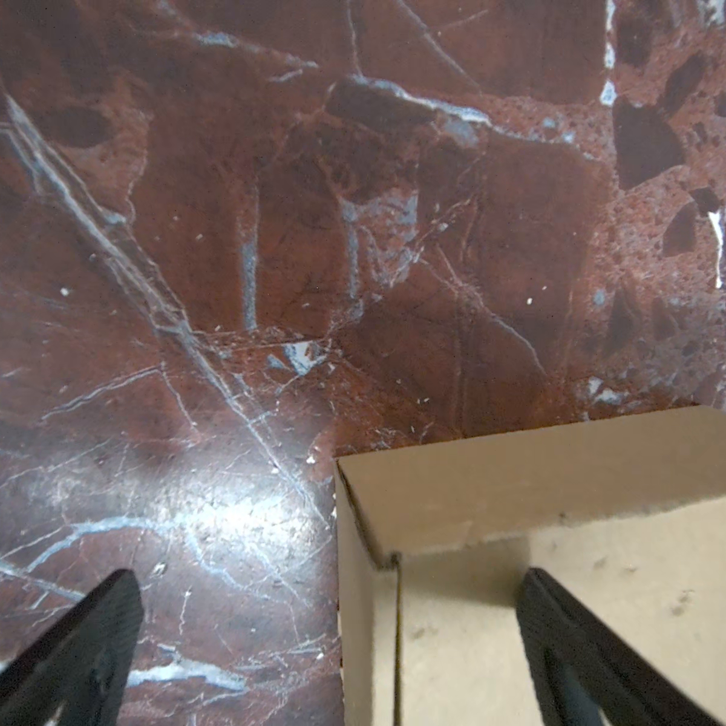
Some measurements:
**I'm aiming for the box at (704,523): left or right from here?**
right

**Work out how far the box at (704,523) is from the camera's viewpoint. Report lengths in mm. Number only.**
104

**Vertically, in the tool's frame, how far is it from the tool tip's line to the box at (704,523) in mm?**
up by 7

